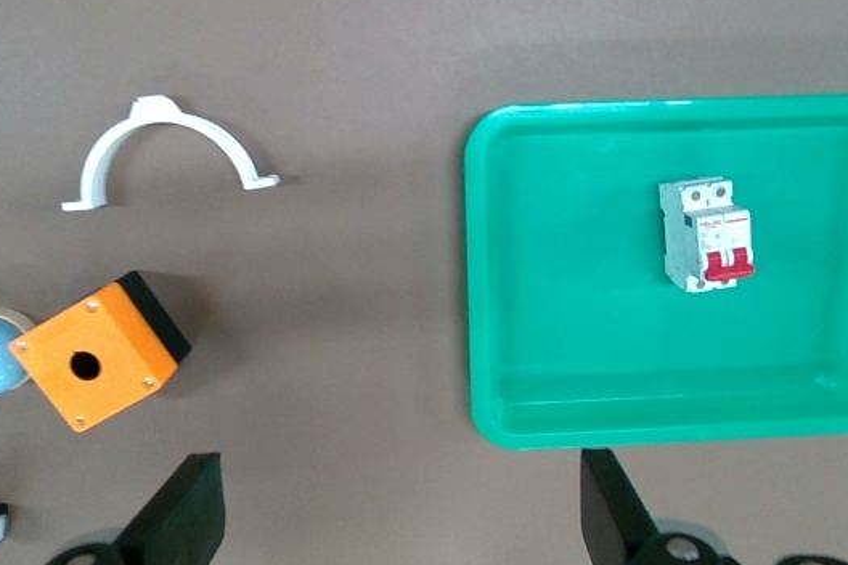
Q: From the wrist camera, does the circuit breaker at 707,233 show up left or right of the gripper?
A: Right.
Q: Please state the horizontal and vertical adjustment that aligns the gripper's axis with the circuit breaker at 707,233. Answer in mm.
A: 188 mm to the right; 33 mm up.
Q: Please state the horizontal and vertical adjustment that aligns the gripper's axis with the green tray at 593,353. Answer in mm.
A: 134 mm to the right; 71 mm down.
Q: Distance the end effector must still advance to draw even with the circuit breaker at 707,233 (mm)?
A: Around 248 mm.
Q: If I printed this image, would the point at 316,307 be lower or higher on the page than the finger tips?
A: Higher.
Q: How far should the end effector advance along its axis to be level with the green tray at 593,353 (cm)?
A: Around 32.2 cm.
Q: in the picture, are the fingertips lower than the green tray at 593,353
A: Yes.
